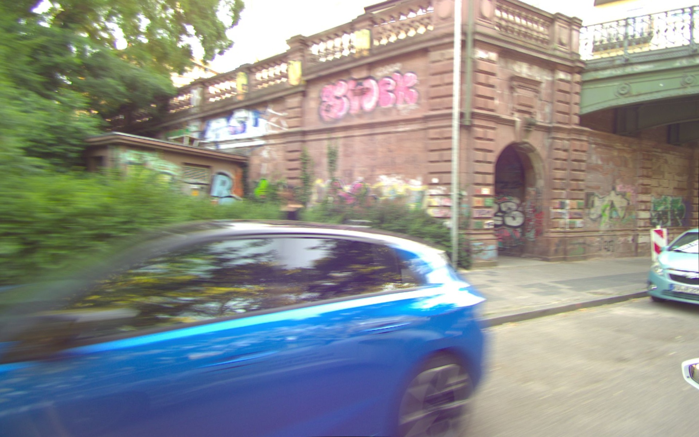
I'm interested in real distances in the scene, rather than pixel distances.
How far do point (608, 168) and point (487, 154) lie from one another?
20.4ft

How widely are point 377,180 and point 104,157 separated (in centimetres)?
802

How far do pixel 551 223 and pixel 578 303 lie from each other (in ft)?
18.6

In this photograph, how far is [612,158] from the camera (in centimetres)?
1326

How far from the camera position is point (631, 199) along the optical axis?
45.6 feet

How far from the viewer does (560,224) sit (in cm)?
1200

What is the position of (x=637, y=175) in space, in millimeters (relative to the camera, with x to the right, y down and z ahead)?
(10986, -1686, 13818)

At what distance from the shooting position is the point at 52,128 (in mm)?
10258

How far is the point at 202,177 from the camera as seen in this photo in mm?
12766

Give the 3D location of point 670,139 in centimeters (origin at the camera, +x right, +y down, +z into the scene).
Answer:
(1430, -351, 1609)

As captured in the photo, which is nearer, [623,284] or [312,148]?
[623,284]

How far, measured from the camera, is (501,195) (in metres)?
13.0

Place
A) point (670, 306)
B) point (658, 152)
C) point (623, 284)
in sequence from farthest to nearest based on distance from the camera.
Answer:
point (658, 152)
point (623, 284)
point (670, 306)

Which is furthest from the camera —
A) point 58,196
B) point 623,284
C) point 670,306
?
point 623,284

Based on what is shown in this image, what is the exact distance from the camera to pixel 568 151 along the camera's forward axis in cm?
1184

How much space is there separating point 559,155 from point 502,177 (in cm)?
191

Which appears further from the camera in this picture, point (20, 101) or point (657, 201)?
point (657, 201)

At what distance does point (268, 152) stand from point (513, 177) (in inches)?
354

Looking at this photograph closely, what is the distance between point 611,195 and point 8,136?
1750cm

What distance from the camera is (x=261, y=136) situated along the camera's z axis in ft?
44.4

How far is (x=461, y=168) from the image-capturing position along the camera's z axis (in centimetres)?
1021

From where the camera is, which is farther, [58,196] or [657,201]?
[657,201]

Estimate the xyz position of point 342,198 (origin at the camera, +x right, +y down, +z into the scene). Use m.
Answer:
(-0.32, -0.72, 11.93)
